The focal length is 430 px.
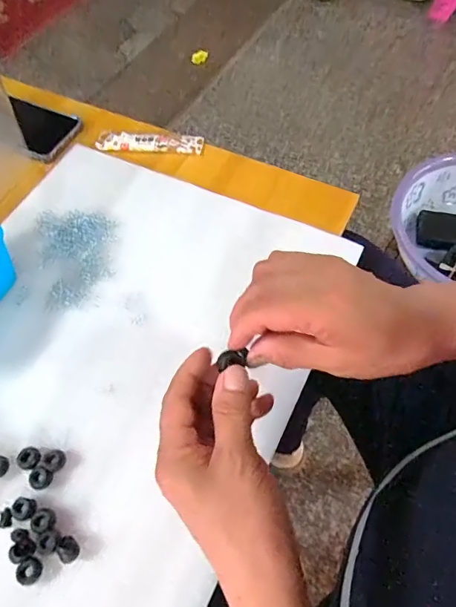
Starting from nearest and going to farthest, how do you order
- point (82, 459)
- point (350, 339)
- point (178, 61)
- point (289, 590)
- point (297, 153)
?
point (289, 590) < point (350, 339) < point (82, 459) < point (297, 153) < point (178, 61)

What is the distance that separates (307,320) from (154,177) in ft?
1.12

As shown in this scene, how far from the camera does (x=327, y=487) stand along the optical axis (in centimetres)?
81.0

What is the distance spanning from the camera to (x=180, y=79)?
4.297ft

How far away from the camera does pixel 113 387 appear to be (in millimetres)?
388

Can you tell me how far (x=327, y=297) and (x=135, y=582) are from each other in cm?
25.3

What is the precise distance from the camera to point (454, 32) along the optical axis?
51.72 inches

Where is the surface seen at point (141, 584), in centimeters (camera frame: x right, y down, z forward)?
(-6.3, 20.5, 31.6)

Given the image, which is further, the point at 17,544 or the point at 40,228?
the point at 40,228

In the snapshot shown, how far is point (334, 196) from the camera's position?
520mm

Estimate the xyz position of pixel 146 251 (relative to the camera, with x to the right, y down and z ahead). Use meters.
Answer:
(-0.086, -0.055, 0.458)

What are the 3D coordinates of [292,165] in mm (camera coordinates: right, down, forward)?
(169, -361, 1139)

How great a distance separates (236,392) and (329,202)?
1.130 feet

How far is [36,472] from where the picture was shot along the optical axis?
0.35 metres

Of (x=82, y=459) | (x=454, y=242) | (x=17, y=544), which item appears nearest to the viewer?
(x=17, y=544)

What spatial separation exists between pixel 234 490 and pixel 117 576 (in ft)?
0.54

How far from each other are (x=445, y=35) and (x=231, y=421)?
154.2 cm

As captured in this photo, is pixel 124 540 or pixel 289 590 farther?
pixel 124 540

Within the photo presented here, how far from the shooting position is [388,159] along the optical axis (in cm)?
115.7

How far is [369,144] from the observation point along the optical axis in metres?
1.15

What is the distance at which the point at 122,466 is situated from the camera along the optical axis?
359mm

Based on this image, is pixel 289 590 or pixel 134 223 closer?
pixel 289 590

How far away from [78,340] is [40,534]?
162mm
